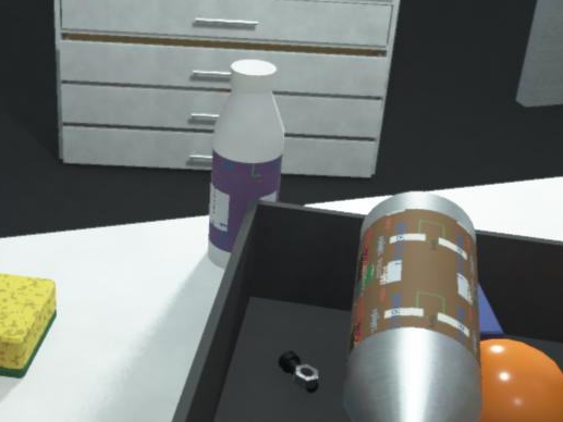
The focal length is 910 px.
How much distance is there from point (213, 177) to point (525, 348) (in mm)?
251

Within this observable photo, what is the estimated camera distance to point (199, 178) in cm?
243.7

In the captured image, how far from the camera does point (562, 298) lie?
59.3cm

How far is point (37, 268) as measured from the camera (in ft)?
2.091

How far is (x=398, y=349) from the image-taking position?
41.4 cm

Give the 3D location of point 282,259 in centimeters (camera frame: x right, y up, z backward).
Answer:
(0.1, -3.2, -60.7)

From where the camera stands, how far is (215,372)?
48.9 cm

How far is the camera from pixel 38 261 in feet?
2.116

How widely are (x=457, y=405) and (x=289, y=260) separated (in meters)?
0.219

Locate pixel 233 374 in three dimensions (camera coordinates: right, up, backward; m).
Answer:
(-0.029, -0.098, -0.550)

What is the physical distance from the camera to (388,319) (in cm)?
43.1

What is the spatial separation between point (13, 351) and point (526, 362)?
11.14 inches

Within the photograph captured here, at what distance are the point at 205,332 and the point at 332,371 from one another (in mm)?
125

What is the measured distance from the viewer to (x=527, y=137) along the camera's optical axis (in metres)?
2.870
